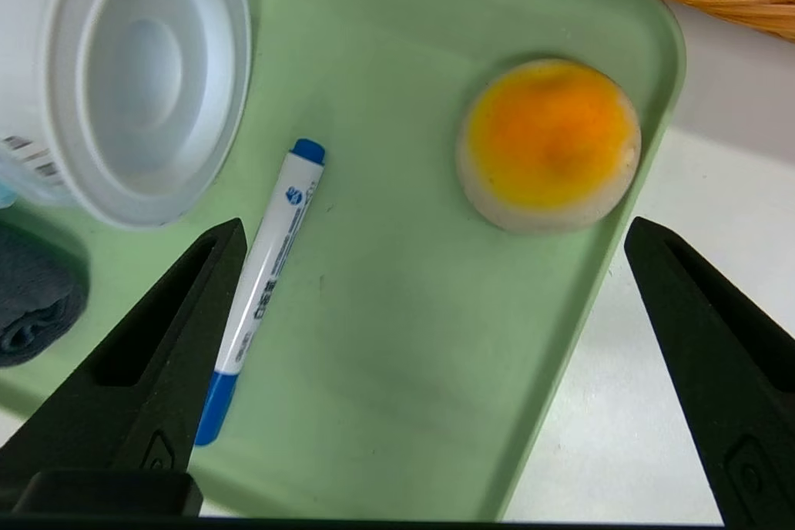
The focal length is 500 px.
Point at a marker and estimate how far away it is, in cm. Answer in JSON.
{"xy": [263, 276], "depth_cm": 21.7}
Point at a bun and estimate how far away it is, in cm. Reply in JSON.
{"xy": [548, 145], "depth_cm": 18.5}
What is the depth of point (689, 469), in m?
0.218
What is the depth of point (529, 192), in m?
0.191
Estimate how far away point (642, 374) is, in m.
0.219
